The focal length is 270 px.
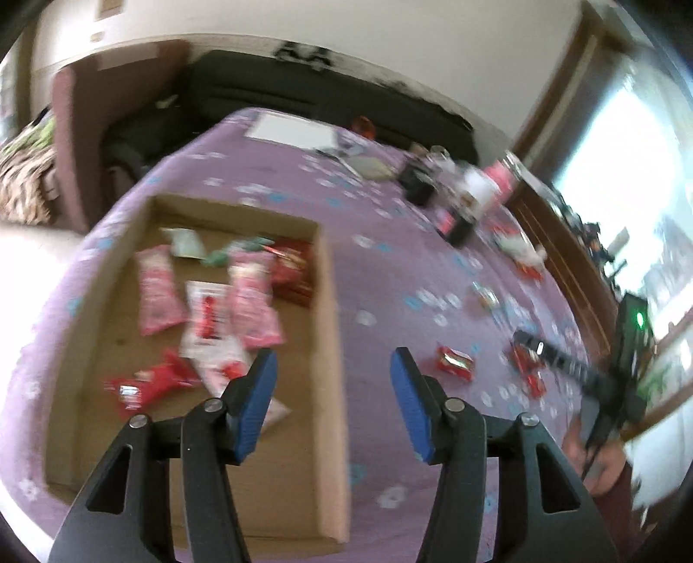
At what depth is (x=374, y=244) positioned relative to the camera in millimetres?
359

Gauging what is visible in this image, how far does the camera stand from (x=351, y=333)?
257 mm

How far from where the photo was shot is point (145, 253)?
0.21 metres

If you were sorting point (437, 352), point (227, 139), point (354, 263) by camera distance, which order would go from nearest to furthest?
point (437, 352) < point (354, 263) < point (227, 139)

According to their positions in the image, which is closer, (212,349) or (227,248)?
(212,349)

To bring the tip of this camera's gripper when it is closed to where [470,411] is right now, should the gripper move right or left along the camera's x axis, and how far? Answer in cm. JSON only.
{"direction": "right", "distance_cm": 4.4}

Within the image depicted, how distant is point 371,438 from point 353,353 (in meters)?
0.08

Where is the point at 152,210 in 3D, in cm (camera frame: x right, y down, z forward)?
(-19.9, -8.1, 23.6)

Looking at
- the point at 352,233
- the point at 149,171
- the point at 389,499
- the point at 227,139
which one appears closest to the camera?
the point at 389,499

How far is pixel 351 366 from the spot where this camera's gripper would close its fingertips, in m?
0.11

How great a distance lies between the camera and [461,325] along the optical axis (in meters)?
0.32

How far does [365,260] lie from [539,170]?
5.206 ft

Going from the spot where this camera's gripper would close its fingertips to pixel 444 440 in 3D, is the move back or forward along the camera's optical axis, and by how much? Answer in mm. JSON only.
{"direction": "back", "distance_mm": 67}

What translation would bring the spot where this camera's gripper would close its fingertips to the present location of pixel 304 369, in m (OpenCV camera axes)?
(-0.024, 0.036, 0.084)

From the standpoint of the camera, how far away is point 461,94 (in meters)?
1.29

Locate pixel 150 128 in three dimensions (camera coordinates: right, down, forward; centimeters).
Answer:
(-85.4, -72.6, 87.1)

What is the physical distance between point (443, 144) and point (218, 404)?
1.74 metres

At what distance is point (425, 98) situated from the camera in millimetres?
1342

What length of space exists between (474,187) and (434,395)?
55.7 cm

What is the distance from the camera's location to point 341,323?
0.26 m

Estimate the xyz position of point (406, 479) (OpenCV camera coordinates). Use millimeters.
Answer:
(61, 165, 176)

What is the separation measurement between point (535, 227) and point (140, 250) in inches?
60.69

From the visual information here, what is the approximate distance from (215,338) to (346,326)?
12.5 centimetres

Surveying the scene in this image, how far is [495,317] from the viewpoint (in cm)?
35.9

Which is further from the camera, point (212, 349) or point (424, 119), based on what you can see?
point (424, 119)

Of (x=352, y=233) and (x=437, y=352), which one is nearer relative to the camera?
(x=437, y=352)

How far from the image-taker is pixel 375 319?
0.914 feet
